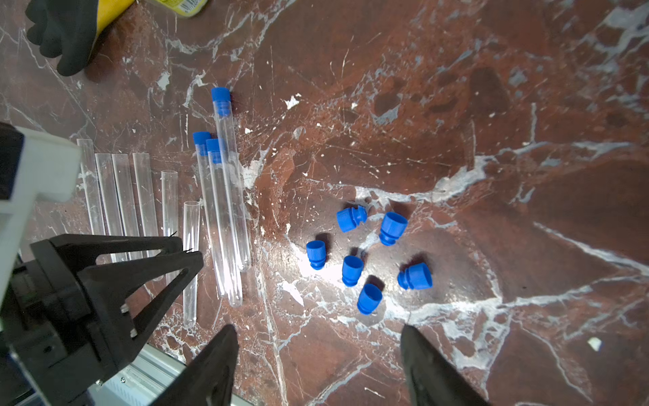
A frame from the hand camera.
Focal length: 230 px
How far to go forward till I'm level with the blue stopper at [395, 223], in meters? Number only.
0.070
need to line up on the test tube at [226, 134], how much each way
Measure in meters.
0.084 to the left and 0.048 up
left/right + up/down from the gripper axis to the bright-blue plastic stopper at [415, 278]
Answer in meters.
0.066 to the right and 0.023 down
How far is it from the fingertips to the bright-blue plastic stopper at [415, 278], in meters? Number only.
0.089
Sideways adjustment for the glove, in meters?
0.270 to the left
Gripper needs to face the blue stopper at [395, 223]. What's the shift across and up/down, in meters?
0.052 to the right and 0.008 up
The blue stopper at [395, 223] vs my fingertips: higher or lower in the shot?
higher
